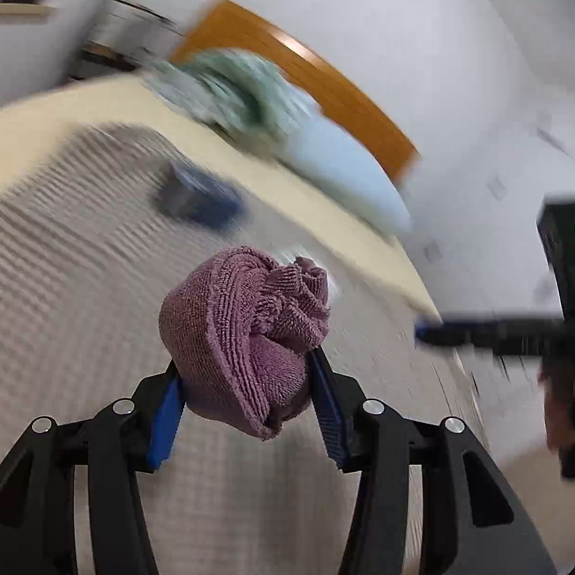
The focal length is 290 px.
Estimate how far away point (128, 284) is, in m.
0.288
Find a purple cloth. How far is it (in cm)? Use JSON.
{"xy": [246, 336], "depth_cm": 9.5}
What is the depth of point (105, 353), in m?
0.226
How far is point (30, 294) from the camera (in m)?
0.209
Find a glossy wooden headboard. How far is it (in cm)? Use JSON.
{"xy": [298, 68], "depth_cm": 136.0}
